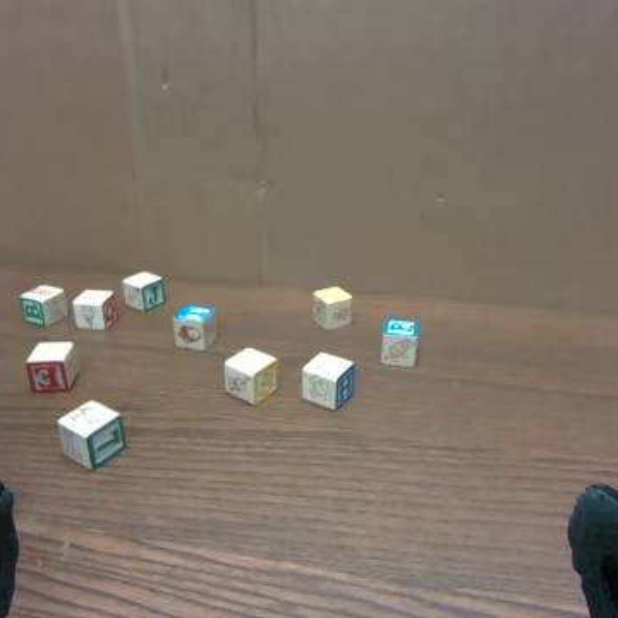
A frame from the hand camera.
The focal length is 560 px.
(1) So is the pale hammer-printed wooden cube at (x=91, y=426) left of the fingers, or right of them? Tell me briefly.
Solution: The answer is left.
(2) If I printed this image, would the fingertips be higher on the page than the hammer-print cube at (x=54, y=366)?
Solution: No.
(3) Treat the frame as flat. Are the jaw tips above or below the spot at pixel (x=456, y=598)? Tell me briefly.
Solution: The jaw tips appear above the spot at pixel (x=456, y=598) in the frame.
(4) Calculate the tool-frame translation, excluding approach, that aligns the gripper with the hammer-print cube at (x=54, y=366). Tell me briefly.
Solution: The gripper should go 20.4 cm left and 15.7 cm down.
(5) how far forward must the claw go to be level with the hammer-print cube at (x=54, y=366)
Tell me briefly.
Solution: Roughly 31.2 cm ahead of the tips.
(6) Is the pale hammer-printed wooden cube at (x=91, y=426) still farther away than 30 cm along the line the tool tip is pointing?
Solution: no
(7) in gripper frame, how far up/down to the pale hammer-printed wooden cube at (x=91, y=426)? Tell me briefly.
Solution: Move the gripper 15.2 cm down.
